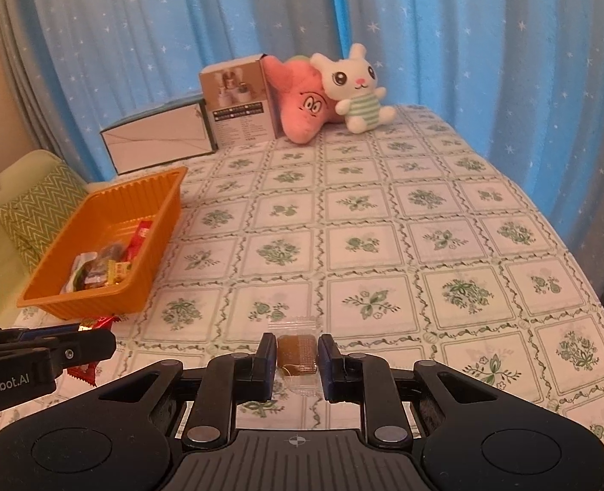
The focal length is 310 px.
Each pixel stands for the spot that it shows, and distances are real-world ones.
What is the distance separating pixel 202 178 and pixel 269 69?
26.6cm

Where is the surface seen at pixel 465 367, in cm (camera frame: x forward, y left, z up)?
(23.4, -14.1, -10.2)

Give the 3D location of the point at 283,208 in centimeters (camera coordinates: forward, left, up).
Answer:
(45.5, 2.7, 5.2)

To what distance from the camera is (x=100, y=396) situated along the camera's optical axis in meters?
0.061

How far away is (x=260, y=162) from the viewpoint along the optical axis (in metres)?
0.586

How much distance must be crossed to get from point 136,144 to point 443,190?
65.4cm

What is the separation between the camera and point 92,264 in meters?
0.409

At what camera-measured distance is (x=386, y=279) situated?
0.326 meters

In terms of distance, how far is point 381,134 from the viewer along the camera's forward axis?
62.0 cm

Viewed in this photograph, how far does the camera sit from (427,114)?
693 millimetres

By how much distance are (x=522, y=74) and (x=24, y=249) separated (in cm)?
183.7

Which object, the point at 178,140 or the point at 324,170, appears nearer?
the point at 324,170

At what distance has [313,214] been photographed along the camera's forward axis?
0.434 metres

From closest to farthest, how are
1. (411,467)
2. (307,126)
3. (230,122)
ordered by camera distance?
1. (411,467)
2. (307,126)
3. (230,122)

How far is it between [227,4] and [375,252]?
84.2 centimetres

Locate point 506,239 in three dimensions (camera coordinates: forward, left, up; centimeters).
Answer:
(33.9, -25.4, 1.1)

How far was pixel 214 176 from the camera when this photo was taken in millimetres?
574

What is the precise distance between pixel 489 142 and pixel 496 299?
0.743 meters

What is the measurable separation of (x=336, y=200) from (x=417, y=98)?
54.6 centimetres

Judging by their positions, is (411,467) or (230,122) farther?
(230,122)

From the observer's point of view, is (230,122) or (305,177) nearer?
(305,177)

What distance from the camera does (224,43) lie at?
0.830 m

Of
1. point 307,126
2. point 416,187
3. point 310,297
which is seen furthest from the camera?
point 307,126
